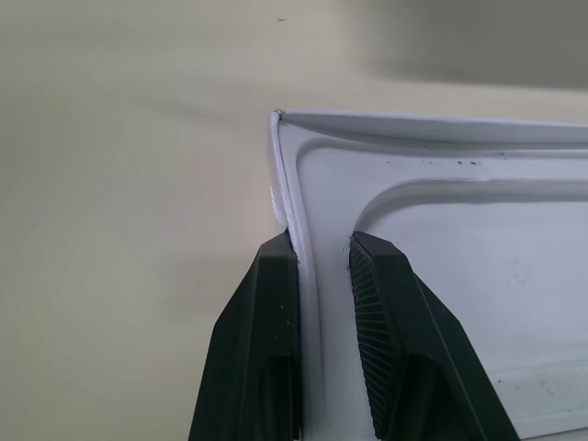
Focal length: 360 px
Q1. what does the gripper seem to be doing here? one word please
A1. grasping

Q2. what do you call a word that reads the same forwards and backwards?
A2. a palindrome

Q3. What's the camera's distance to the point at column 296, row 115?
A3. 10.6 cm, roughly.

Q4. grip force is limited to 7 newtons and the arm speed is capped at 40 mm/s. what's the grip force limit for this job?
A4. the grip force limit is 7 newtons.

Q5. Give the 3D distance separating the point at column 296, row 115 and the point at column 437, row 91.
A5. Around 8.1 cm, point to point.

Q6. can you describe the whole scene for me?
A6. two dark gripper fingers reach in from the bottom of the view, on either side of the edge of a shallow white tray or box. the tray has a raised rim and rounded inner corners, with a few small dark specks on it. it rests on a plain pale beige surface, with a grey shadowy patch at the top right.

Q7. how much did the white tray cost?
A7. i can't tell its price from a photo.

